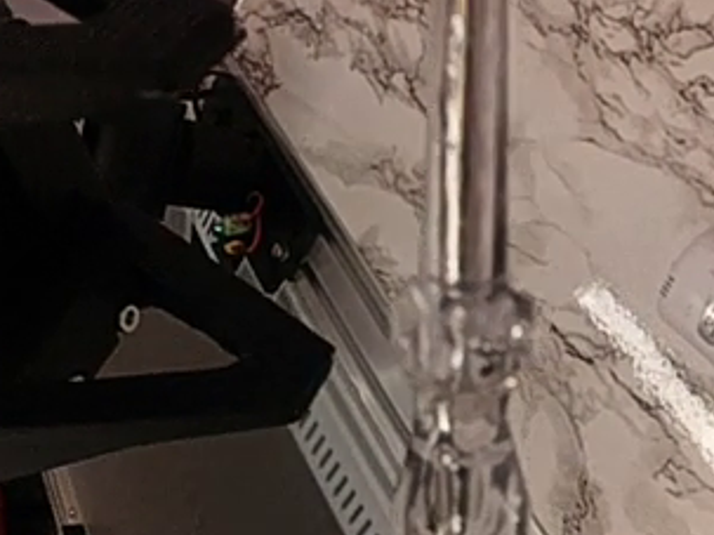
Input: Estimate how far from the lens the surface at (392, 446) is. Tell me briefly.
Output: 46.3 cm.
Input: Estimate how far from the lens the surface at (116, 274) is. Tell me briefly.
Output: 16.6 cm.
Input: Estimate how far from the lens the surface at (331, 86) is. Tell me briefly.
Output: 54.6 cm.
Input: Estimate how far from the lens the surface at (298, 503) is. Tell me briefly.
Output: 52.8 cm.
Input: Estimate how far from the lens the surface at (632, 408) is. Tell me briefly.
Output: 34.6 cm.
